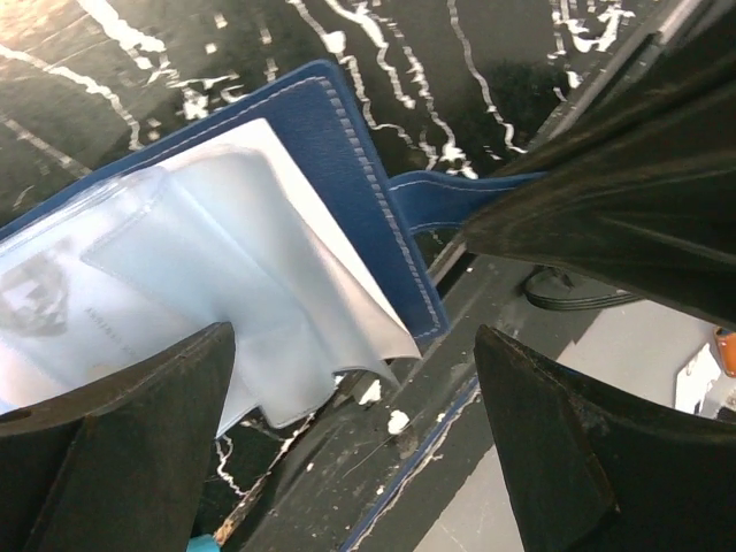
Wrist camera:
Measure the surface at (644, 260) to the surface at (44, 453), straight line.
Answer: 13 cm
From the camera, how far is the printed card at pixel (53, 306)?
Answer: 13 cm
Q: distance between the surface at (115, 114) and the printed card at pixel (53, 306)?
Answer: 6 cm
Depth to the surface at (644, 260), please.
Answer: 12 cm
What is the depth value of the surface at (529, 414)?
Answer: 10 cm
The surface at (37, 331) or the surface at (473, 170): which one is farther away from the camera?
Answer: The surface at (473, 170)
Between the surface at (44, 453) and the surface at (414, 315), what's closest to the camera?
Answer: The surface at (44, 453)
